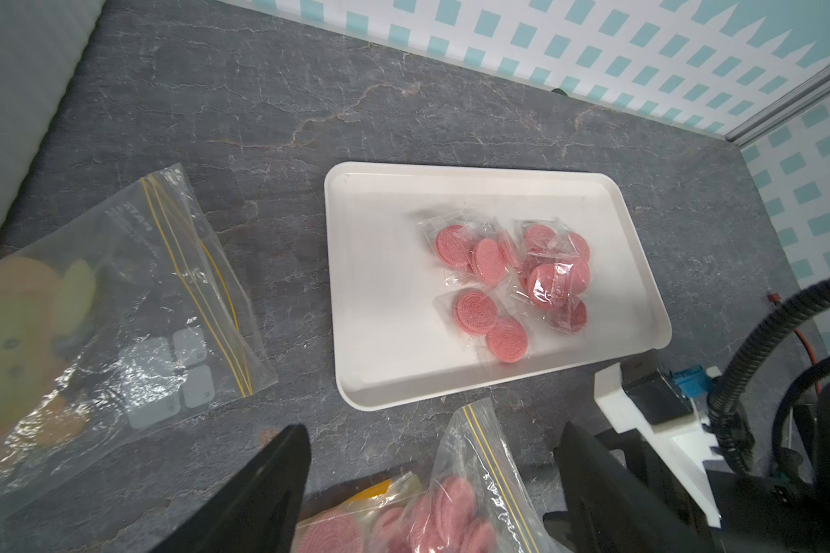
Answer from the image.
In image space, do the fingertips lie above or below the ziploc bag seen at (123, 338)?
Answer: The fingertips appear below the ziploc bag seen at (123, 338) in the shot.
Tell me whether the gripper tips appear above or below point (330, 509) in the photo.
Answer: In the photo, the gripper tips are above point (330, 509).
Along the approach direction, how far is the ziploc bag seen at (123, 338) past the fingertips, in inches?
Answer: That'd be 5.0 inches.
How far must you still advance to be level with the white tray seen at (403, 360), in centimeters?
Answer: 16.0 centimeters from the fingertips.
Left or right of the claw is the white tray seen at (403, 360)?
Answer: Left, I think.
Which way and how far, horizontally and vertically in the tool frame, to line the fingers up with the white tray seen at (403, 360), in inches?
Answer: Move the gripper 1.0 inches to the left and 4.5 inches down.
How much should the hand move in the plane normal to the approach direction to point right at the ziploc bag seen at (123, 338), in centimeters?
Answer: In the end effector's frame, pointing the fingers straight at the ziploc bag seen at (123, 338) calls for a shift of 23.6 centimeters to the left and 6.4 centimeters down.
